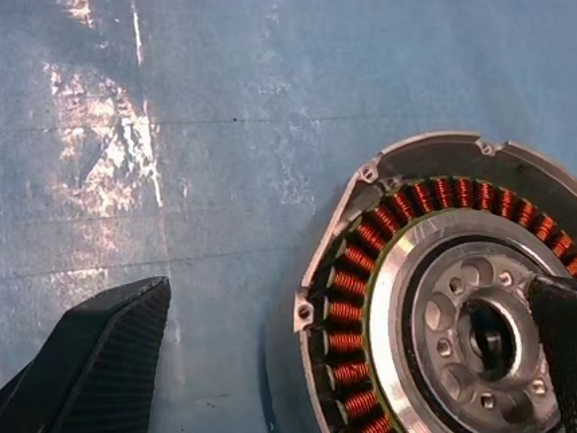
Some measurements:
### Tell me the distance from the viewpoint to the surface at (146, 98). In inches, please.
I'd estimate 5.6 in.

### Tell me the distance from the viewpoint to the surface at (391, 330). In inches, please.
I'd estimate 4.3 in.

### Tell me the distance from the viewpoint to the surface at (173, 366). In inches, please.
I'd estimate 4.8 in.

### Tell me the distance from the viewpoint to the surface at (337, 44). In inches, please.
I'd estimate 6.8 in.

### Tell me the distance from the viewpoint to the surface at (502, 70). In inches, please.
I'd estimate 7.8 in.

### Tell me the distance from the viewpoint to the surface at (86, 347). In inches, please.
I'd estimate 2.7 in.

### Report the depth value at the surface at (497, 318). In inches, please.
Somewhere near 4.7 in.

